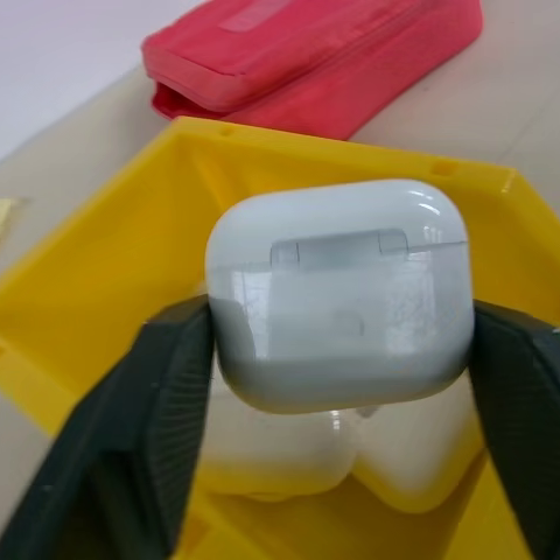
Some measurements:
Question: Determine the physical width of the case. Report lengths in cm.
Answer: Roughly 5.1 centimetres.

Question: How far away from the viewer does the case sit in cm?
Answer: Roughly 8.6 centimetres.

